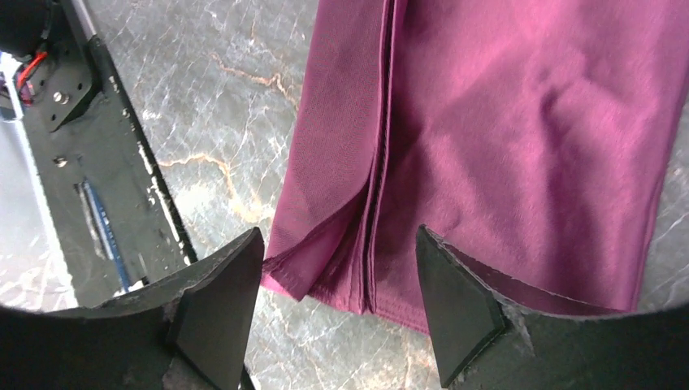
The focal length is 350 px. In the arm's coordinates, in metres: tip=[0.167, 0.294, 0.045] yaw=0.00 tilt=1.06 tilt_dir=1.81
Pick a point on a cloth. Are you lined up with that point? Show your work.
Cloth: at (489, 109)
Spot straight below the gripper: (362, 236)
Gap right in the image: about 0.062 m
Gap up in the image: about 0.058 m
Image right, in the arm's axes = (cos(yaw), sin(yaw)) = (cos(0.00), sin(0.00)) = (1.000, 0.000)
Image up, in the arm's axes = (-sin(yaw), cos(yaw)) = (0.000, 1.000)
Move = gap right * image right + gap up * image up = 0.062 * (1.000, 0.000) + 0.058 * (0.000, 1.000) = (0.062, 0.058) m
Target = tip + move = (0.167, 0.294) + (0.062, 0.058) = (0.229, 0.352) m
Length of the move = sqrt(0.062^2 + 0.058^2) = 0.085 m
Lined up (within 0.02 m)? 0.085 >= 0.02, so no
